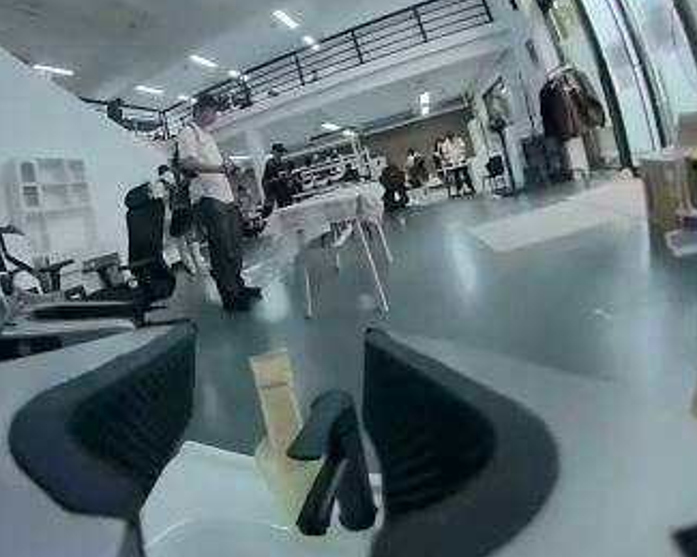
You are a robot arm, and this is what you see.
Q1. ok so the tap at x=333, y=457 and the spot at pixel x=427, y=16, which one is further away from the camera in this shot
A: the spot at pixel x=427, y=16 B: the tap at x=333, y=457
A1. A

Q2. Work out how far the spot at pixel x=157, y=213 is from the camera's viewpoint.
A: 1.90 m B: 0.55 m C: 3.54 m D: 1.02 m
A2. A

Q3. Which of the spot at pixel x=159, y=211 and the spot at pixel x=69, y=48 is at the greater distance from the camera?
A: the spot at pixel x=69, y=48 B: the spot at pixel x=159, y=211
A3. A

